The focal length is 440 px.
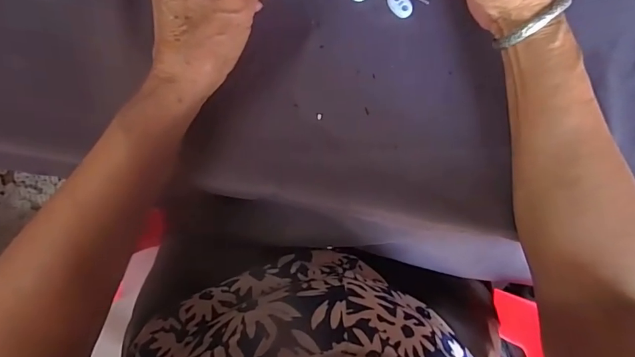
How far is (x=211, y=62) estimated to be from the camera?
27.1 cm

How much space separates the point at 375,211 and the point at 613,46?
0.250 metres

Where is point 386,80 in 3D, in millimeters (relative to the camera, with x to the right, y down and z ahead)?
(55, -78, 347)

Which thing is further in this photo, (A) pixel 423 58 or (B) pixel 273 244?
(B) pixel 273 244

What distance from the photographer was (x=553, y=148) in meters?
0.309

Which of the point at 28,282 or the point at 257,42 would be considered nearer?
the point at 28,282

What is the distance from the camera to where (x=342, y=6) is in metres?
0.345

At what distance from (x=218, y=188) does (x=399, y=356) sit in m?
0.176

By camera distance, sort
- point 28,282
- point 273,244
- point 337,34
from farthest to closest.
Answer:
point 273,244
point 337,34
point 28,282

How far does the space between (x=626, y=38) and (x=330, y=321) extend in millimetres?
347

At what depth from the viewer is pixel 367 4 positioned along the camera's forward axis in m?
0.349

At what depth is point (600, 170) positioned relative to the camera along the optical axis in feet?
0.991

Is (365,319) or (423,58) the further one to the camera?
(423,58)

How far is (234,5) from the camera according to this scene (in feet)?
0.889

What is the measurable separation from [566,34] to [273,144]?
0.217 m

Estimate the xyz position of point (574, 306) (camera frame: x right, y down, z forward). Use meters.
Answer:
(0.174, 0.086, 0.298)

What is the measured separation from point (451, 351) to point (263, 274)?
0.166m

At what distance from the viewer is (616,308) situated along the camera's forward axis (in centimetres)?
28.3

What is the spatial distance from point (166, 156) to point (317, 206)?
0.400 feet

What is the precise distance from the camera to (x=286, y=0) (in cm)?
34.0

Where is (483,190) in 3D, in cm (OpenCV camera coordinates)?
(13.2, 0.9, 34.8)

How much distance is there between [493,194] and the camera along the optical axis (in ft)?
1.137

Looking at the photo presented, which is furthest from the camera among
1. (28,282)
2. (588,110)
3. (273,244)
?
(273,244)
